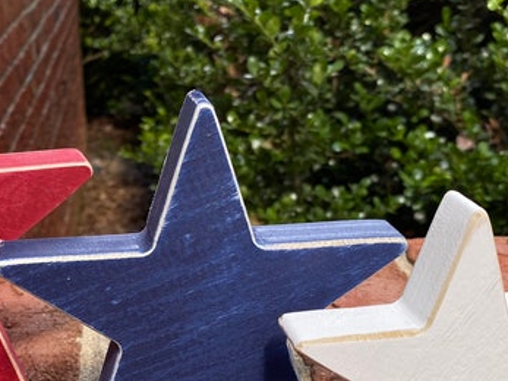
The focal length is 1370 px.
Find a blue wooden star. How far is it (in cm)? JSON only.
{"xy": [196, 298], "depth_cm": 38.1}
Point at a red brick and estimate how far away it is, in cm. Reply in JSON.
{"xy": [34, 356], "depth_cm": 45.4}
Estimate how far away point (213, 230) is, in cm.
37.4
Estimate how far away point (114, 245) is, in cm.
37.7
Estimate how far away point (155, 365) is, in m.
0.39
